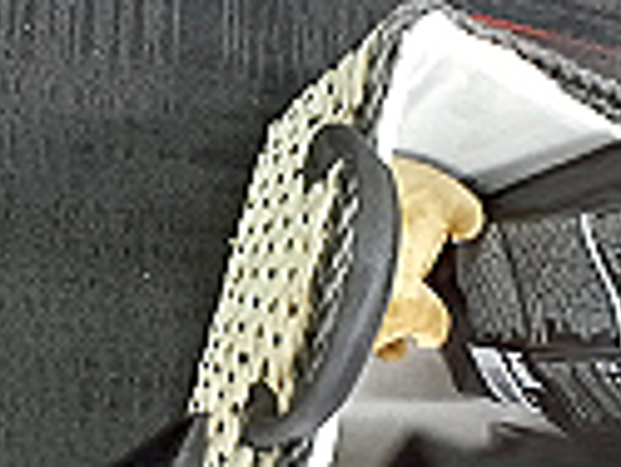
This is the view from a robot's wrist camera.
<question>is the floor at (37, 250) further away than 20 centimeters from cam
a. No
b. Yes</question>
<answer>b</answer>
